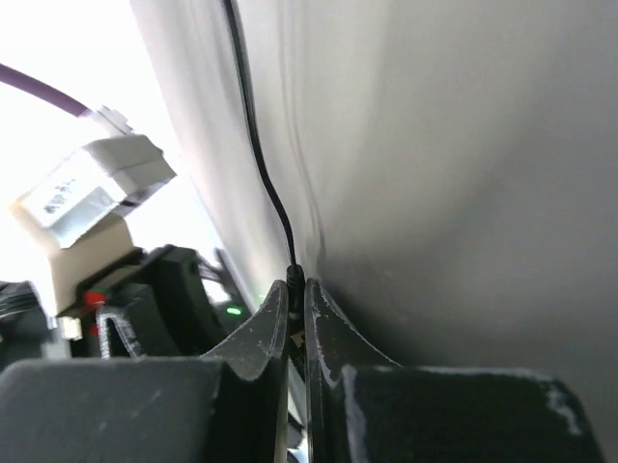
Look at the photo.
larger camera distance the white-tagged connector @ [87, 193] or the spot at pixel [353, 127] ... the white-tagged connector @ [87, 193]
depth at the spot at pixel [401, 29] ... 58 millimeters
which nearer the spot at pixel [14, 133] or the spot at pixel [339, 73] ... the spot at pixel [339, 73]
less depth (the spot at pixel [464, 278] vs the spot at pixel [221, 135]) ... the spot at pixel [464, 278]
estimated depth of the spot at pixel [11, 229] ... 129 millimeters
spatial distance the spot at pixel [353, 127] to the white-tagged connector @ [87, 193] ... 101 millimeters
